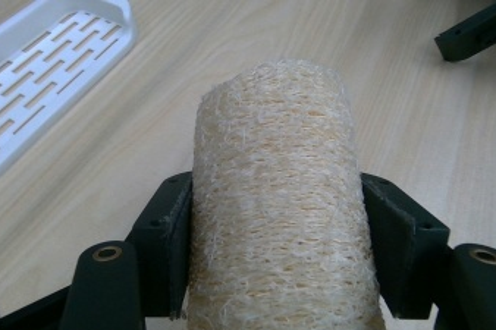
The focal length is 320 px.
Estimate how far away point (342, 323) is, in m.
0.05
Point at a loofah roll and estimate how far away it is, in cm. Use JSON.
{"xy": [283, 286], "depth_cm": 5.4}
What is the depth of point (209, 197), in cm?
6.8
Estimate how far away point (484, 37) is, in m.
0.18
